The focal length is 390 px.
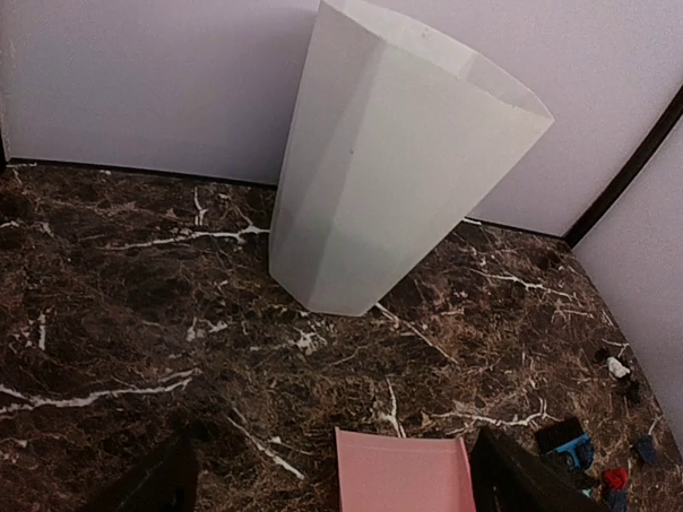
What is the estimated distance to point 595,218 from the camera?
82.7 centimetres

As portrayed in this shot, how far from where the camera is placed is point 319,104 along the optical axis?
284mm

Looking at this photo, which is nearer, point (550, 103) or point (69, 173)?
point (69, 173)

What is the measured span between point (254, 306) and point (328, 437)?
0.509ft

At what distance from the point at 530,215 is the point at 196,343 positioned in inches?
29.08

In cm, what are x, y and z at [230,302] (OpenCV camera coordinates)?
(-11.6, 4.9, 39.2)

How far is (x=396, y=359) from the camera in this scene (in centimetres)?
42.2

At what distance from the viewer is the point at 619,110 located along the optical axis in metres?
0.61

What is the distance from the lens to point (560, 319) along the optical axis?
0.61 metres

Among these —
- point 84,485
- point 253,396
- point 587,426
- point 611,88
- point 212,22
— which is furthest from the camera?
point 611,88

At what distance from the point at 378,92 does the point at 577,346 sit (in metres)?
0.57

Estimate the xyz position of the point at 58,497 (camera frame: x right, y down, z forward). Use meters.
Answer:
(-0.214, 0.186, 0.200)

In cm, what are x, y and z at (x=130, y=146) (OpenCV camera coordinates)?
(-28.7, -15.0, 46.2)

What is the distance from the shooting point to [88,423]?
25.1 cm

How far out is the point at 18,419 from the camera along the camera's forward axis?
22.1 cm

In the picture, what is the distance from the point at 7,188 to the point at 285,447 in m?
0.45

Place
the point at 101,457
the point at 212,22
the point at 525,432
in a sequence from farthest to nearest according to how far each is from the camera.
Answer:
the point at 525,432, the point at 212,22, the point at 101,457

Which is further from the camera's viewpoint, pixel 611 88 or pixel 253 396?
pixel 611 88

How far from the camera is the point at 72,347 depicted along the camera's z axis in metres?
0.29

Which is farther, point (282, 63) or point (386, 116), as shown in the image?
point (282, 63)

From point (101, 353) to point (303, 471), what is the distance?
0.21 metres

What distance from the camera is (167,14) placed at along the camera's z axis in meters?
0.35

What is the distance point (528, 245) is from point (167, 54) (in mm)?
721
